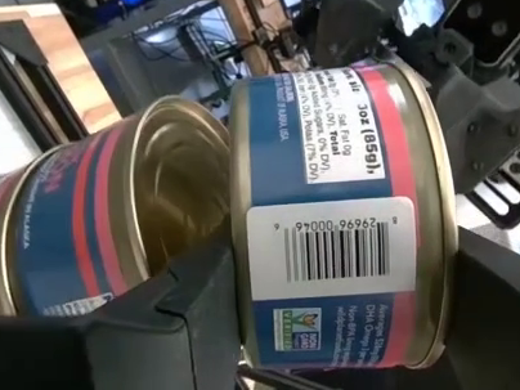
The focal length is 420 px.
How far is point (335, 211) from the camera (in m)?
0.082
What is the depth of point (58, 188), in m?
0.108
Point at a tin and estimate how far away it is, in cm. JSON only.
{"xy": [345, 229], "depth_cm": 8.2}
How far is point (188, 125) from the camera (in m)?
0.130
